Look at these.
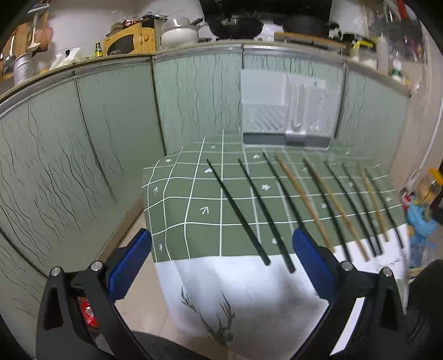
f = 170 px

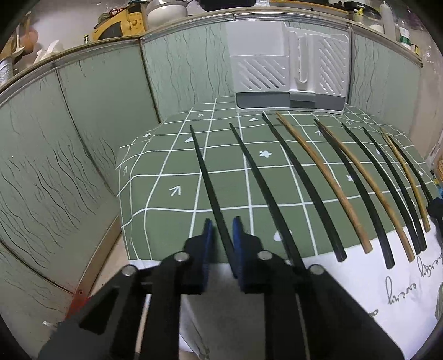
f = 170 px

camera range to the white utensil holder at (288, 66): 9.1 inches
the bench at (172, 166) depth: 7.8 inches
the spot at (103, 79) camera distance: 17.3 inches
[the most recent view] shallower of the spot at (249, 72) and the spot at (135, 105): the spot at (249, 72)
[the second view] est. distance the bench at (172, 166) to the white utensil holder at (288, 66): 10.1 inches
